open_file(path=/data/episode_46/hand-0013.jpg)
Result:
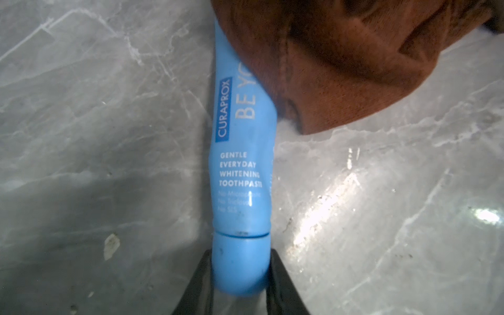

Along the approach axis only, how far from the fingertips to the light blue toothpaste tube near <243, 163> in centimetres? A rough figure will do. 1 cm forward.
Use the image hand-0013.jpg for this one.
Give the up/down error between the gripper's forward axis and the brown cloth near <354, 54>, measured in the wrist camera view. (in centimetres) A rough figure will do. Approximately 9 cm up.
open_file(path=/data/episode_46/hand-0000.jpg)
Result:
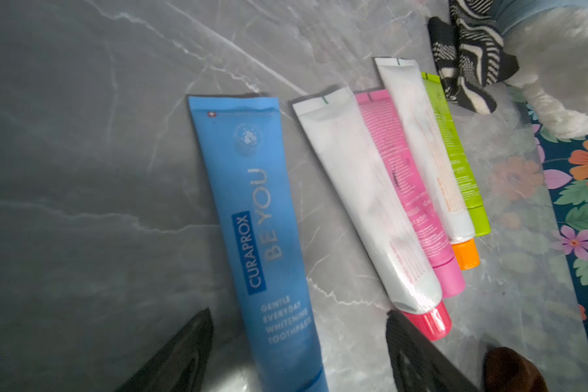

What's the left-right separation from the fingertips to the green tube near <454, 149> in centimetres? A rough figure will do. That's 13 cm to the right.
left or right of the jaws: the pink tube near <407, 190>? Right.
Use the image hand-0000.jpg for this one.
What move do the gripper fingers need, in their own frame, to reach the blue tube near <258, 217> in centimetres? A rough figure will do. Go 2 cm to the left, 4 cm up and 2 cm forward.
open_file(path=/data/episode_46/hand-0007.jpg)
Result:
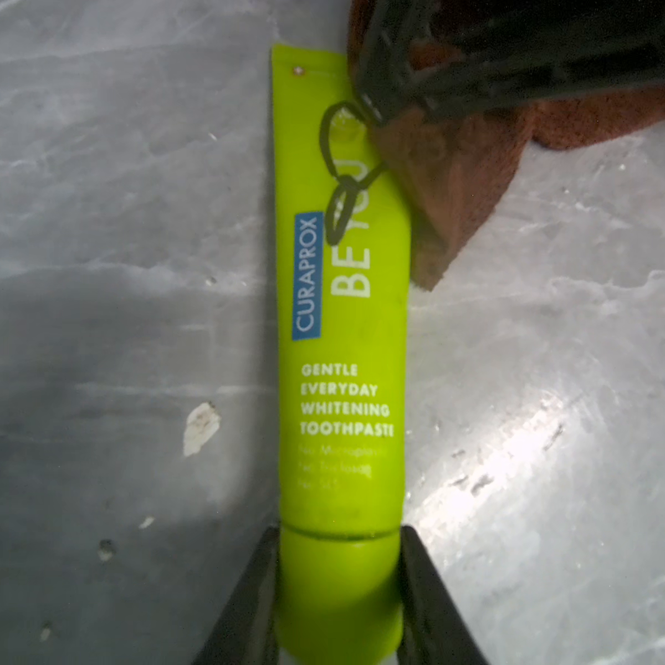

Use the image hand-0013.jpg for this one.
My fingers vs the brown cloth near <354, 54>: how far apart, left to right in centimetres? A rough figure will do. Something like 5 cm to the right.
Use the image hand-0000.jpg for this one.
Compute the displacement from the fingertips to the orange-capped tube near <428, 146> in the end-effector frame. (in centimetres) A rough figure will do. Roughly 10 cm to the right, 4 cm up and 11 cm forward.
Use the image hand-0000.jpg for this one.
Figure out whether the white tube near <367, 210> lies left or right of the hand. For the white tube near <367, 210>, it's right.
